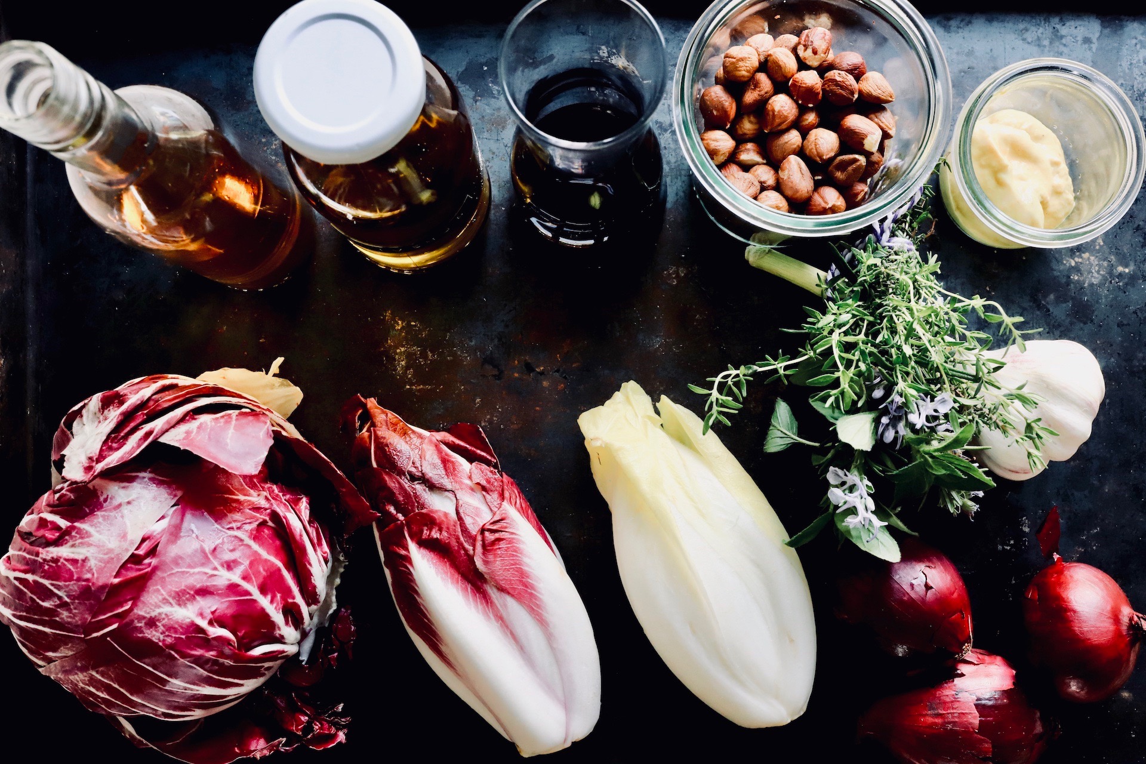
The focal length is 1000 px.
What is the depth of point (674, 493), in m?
0.413
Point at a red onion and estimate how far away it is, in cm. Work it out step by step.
Location: (910, 601)
Edges: (839, 579), (970, 620)
Size in the image = sqrt((970 - 839)^2 + (620 - 579)^2) = 137 px
Physical size: about 5.6 cm
Depth = focal length * physical size / size in the image = 1000 * 5.6 / 137 = 40.9 cm
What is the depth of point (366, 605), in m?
0.445
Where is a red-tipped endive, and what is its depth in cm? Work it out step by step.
Location: (478, 579)
Edges: (372, 401), (571, 741)
Size in the image = sqrt((571 - 372)^2 + (741 - 401)^2) = 394 px
Physical size: about 16.0 cm
Depth = focal length * physical size / size in the image = 1000 * 16.0 / 394 = 40.6 cm
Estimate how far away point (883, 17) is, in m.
0.406
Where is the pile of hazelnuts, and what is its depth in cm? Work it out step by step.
Location: (797, 123)
Edges: (716, 77), (879, 169)
Size in the image = sqrt((879 - 716)^2 + (169 - 77)^2) = 187 px
Physical size: about 7.5 cm
Depth = focal length * physical size / size in the image = 1000 * 7.5 / 187 = 40.1 cm
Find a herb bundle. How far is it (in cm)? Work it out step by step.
Location: (889, 382)
Edges: (875, 225), (896, 558)
Size in the image = sqrt((896 - 875)^2 + (558 - 225)^2) = 334 px
Physical size: about 13.2 cm
Depth = focal length * physical size / size in the image = 1000 * 13.2 / 334 = 39.5 cm
